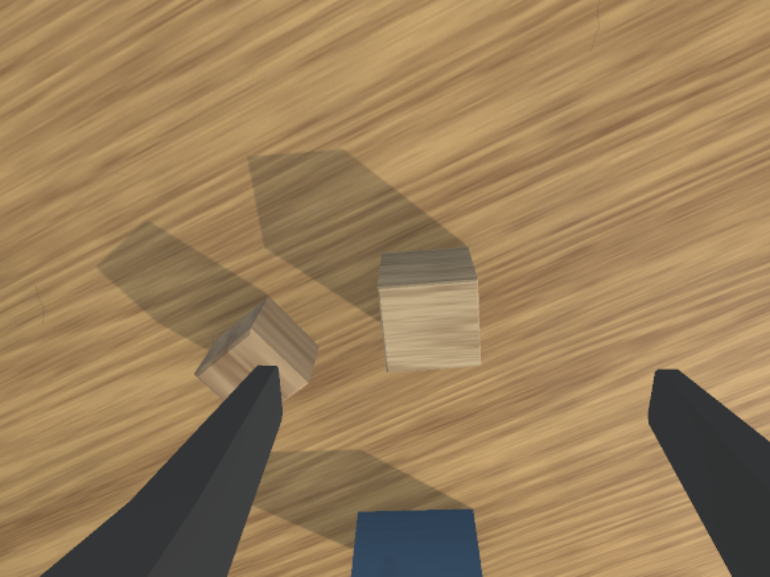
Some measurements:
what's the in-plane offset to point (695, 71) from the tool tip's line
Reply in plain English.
The alignment correction needed for point (695, 71) in the gripper frame is 9.3 cm to the right and 7.0 cm up.
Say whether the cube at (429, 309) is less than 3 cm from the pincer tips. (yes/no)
No
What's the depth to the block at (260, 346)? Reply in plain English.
The block at (260, 346) appears at a camera distance of 21.6 cm.
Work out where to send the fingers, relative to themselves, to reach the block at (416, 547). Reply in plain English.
The three-part move needed to put the fingertips on the block at (416, 547) is 1.2 cm to the left, 14.7 cm down and 9.2 cm forward.
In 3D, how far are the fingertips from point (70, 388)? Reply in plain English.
Measured at the fingertips, my distance to point (70, 388) is 21.9 cm.
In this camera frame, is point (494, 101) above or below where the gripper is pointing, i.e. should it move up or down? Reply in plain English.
For the jaws to point directly at point (494, 101), the camera frame direction is up.
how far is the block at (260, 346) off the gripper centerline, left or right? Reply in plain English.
To be in line with the block at (260, 346), the fingertips should slide 7.3 cm to the left.
